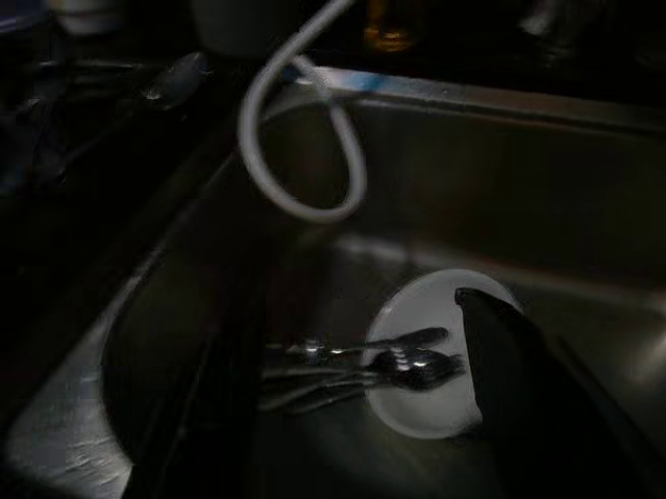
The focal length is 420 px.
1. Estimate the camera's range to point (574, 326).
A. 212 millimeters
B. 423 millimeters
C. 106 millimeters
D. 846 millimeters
B
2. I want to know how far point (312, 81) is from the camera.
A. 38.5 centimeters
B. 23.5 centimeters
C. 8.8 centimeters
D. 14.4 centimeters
A
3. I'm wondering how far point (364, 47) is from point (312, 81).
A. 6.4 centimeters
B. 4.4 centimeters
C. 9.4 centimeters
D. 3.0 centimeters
A
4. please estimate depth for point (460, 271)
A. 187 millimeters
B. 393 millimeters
B
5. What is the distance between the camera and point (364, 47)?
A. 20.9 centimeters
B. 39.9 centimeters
B
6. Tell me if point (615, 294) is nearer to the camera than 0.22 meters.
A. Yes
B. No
B
